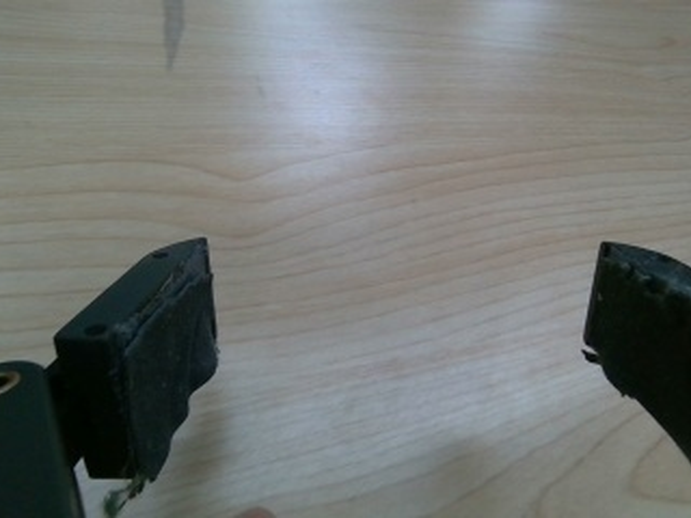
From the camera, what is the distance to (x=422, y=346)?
5.12 inches

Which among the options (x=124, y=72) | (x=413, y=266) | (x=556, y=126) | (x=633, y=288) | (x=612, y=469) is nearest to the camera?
(x=633, y=288)

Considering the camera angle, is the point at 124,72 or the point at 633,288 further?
the point at 124,72

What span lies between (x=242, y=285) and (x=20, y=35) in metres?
0.148

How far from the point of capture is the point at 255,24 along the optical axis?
0.221m

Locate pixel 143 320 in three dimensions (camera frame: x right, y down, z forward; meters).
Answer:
(-0.030, 0.009, 0.070)

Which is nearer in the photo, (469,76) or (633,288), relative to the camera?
(633,288)

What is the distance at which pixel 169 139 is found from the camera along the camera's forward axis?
0.164 m

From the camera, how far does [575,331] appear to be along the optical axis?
14.2 centimetres

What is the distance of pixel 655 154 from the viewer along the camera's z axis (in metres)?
0.210

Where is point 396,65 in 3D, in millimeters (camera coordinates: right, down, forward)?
(24, -91, 219)

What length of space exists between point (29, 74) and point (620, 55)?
0.298 meters

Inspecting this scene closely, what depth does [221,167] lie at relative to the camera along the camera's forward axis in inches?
6.29

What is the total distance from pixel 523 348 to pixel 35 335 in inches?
5.07

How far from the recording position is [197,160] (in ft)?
0.525

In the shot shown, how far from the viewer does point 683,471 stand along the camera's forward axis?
119 millimetres

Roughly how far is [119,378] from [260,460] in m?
0.052

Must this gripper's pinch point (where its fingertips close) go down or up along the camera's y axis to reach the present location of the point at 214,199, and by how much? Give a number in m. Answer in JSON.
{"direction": "up", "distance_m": 0.026}

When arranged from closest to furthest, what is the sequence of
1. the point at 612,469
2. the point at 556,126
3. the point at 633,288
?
1. the point at 633,288
2. the point at 612,469
3. the point at 556,126

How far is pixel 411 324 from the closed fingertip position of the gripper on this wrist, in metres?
0.024

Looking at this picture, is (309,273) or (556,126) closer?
(309,273)

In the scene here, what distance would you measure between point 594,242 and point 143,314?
0.155 metres

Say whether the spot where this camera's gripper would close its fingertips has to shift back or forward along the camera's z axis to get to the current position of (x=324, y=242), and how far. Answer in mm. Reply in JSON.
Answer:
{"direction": "forward", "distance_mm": 34}

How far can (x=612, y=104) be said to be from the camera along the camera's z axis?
231 mm

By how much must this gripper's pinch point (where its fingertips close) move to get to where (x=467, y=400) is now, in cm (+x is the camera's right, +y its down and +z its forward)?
(2.0, 3.0, 0.9)

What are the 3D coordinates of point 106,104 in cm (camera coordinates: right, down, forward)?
(-8.6, -5.6, 16.9)

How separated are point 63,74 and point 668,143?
262mm
